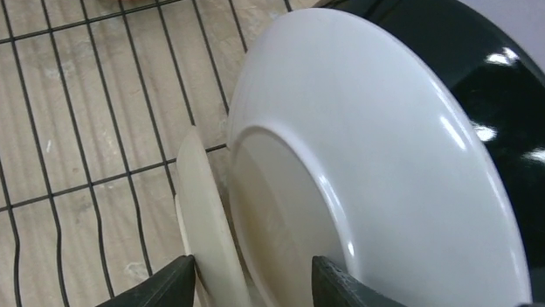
Suppose the image is mirrored across its vertical midline. Is the glossy black dish at (x=526, y=127) then left or right of centre?
left
To slide the glossy black dish at (x=526, y=127) toward the centre of the photo, which side of it should I push, left or right?
right
